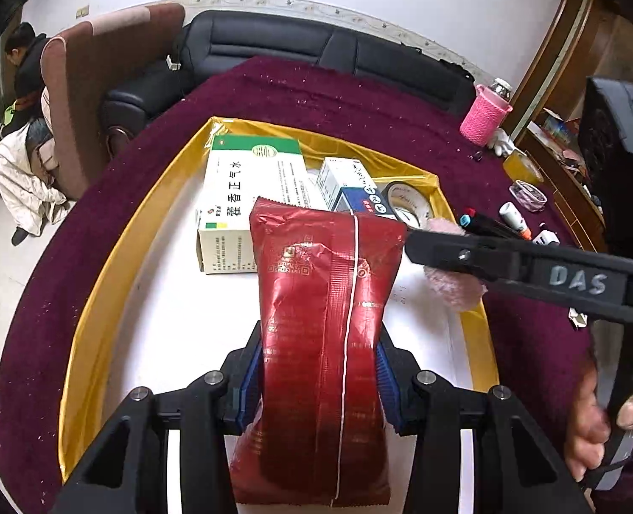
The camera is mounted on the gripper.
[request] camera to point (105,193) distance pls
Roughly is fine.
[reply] 17 cm from the camera.
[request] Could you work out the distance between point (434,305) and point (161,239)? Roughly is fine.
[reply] approx 20 cm
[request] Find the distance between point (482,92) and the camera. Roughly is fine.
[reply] I'd estimate 42 cm.
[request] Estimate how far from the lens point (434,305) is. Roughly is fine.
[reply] Its depth is about 19 cm.
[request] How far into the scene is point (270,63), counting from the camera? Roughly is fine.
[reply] It's roughly 47 cm from the lens.
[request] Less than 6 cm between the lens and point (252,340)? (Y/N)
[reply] N
